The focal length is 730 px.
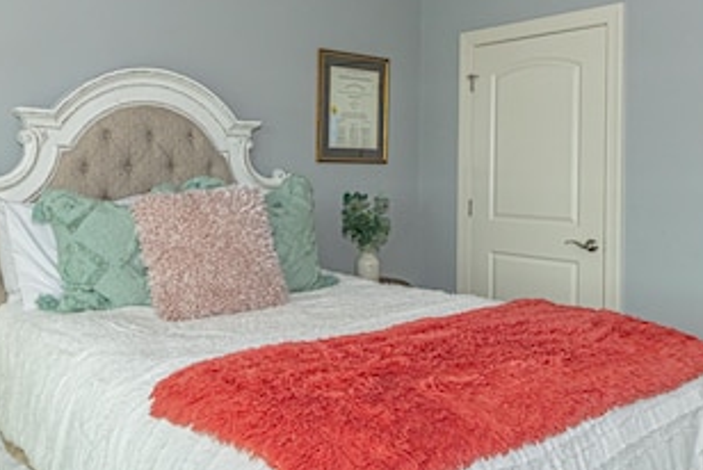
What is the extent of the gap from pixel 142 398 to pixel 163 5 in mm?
2124

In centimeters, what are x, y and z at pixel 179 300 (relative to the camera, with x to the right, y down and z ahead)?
(-55, 20, 226)

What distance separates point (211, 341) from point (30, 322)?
64cm

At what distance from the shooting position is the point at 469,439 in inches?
51.4

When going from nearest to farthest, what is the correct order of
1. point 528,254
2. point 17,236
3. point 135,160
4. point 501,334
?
point 501,334 → point 17,236 → point 135,160 → point 528,254

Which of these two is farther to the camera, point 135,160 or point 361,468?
point 135,160

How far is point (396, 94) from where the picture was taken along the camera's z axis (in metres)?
4.16

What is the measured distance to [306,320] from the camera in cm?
225

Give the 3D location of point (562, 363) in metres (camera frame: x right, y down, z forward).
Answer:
(0.47, 0.29, 1.70)

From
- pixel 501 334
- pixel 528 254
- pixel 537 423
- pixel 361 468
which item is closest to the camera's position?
pixel 361 468

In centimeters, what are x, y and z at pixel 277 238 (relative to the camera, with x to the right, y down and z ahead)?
(-30, 1, 283)

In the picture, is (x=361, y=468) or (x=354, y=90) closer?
(x=361, y=468)

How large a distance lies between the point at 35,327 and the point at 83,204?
48 cm

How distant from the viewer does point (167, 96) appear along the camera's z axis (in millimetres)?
3019

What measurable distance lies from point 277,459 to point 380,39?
3218mm

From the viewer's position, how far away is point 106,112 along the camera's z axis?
2.84 metres

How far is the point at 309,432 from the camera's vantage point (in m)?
1.24

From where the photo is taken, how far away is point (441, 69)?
4174mm

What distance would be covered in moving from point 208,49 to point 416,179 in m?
1.55

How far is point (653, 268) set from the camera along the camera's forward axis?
338cm

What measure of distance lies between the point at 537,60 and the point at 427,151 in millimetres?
840

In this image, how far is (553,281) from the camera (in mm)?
3761

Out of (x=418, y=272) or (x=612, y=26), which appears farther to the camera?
(x=418, y=272)
